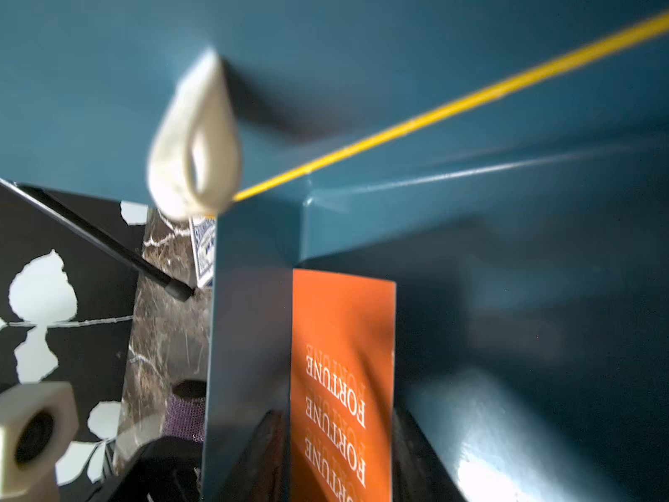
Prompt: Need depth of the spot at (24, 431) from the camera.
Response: 10.7 centimetres

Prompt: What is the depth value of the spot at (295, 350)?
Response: 14.4 centimetres

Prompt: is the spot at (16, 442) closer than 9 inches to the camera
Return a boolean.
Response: true

